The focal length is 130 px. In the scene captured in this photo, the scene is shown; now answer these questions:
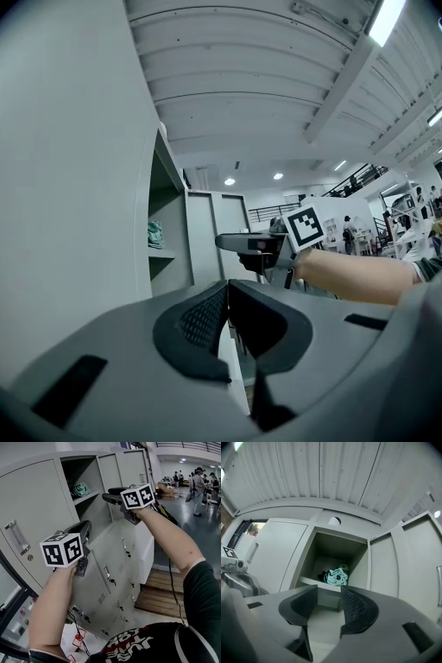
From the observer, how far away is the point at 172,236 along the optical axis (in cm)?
41.6

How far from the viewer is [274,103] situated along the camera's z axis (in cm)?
100.7

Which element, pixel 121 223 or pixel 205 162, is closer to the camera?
pixel 121 223

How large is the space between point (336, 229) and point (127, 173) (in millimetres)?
7370

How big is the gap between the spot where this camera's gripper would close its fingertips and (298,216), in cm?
15.8

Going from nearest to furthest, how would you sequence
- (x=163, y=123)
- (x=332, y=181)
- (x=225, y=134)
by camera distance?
(x=163, y=123) → (x=225, y=134) → (x=332, y=181)

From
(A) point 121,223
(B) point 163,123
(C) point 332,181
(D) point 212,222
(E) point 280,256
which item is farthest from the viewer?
(C) point 332,181

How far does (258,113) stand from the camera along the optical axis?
1.129 meters

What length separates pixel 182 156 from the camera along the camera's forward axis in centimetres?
129.1

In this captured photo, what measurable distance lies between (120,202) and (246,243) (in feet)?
0.640

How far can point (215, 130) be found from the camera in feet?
4.245

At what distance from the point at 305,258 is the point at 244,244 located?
4.61 inches

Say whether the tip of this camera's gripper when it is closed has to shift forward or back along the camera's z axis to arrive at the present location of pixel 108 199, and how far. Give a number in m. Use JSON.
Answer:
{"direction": "back", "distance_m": 0.021}

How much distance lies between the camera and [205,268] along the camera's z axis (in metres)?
0.404

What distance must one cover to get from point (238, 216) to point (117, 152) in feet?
1.520

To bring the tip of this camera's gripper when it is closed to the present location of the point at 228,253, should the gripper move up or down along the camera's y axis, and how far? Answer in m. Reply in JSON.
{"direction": "down", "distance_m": 0.062}

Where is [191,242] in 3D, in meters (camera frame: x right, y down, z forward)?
(-0.096, 0.068, 0.411)

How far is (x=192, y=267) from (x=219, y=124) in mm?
1465

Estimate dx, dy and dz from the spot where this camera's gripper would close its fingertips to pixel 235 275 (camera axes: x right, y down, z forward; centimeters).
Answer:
(4.0, 14.0, 32.5)

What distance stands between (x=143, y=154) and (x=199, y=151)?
1.297 metres

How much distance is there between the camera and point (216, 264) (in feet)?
1.388

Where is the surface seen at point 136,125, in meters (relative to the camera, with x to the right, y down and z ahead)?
(-0.114, -0.128, 0.135)

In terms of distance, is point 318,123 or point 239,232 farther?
point 318,123

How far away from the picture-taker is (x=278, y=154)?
4.829 ft

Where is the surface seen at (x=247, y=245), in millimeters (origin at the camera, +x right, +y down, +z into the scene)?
(47, 44, 228)

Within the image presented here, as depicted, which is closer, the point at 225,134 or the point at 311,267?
the point at 311,267

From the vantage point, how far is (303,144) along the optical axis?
1374 mm
